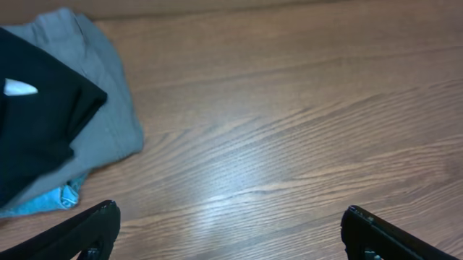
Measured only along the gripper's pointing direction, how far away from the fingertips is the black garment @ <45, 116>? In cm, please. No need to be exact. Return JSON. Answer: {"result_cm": 19}
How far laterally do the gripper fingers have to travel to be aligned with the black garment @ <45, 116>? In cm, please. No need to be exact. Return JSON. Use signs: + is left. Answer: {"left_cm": 22}
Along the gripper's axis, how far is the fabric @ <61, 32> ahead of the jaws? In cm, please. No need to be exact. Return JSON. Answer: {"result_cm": 30}
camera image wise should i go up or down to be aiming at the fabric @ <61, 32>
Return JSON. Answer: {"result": "up"}
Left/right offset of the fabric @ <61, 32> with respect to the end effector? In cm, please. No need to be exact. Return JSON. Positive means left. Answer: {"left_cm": 25}
